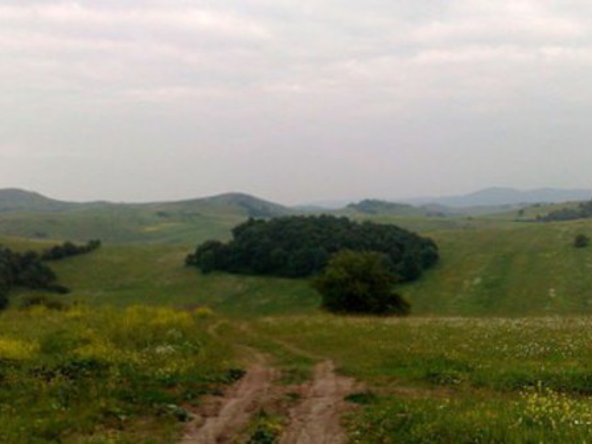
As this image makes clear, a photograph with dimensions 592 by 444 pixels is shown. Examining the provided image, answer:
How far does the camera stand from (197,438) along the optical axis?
12565 mm

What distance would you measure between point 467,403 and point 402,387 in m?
3.95

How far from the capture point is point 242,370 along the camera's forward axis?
20602 millimetres

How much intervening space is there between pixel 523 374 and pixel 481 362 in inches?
107

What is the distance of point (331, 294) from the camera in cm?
5340

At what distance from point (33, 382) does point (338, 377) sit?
9.57 meters

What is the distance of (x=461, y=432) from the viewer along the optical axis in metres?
10.8

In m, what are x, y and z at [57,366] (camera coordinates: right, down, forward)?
(-7.18, 4.37, 17.45)

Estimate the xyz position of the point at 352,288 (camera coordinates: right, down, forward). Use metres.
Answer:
(5.19, 6.16, 51.87)

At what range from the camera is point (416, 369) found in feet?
63.3

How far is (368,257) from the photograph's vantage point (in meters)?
54.3

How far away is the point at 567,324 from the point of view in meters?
30.1

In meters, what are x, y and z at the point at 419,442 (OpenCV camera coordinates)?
(2.43, 4.33, 11.02)

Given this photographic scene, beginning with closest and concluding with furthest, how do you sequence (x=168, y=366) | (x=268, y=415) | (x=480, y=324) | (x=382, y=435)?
(x=382, y=435) < (x=268, y=415) < (x=168, y=366) < (x=480, y=324)

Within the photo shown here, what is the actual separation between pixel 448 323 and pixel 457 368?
55.6 ft

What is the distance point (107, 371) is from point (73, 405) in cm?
342

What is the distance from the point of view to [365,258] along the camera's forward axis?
5398 centimetres

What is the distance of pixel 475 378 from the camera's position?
17.1 meters

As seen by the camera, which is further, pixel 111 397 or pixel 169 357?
pixel 169 357

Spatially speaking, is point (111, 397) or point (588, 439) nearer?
point (588, 439)

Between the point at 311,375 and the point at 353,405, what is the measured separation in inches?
191

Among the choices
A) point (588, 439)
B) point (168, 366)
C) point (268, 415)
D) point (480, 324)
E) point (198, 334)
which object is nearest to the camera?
point (588, 439)

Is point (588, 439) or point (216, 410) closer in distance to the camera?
point (588, 439)
